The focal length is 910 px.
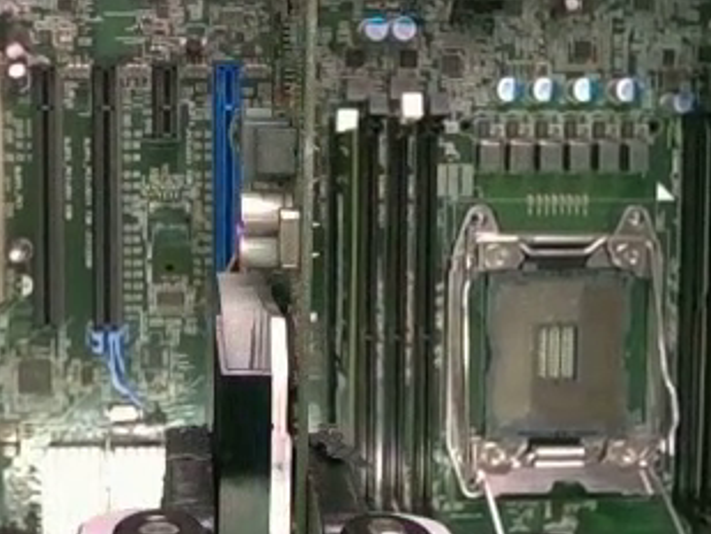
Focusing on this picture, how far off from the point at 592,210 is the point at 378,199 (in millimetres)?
76

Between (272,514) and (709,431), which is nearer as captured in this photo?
(272,514)

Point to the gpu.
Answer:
(258, 374)

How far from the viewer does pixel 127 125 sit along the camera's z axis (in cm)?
30.1

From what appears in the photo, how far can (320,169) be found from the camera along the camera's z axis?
31.4cm

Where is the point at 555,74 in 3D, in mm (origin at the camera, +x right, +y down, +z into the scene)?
(69, -67, 324)

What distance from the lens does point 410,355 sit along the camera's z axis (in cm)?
32.8

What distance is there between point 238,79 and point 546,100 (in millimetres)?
105

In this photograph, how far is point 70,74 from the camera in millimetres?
295

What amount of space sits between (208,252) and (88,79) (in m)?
0.072

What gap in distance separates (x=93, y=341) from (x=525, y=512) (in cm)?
16.4

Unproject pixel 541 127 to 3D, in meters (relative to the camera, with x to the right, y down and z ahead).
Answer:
(0.064, -0.049, 0.325)

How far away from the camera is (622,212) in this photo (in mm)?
334

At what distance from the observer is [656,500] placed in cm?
34.9

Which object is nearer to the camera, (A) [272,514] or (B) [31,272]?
(A) [272,514]

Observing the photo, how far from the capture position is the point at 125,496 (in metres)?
0.315

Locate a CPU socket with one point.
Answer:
(553, 351)

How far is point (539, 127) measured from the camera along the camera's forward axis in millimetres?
325

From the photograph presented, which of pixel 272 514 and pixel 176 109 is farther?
pixel 176 109
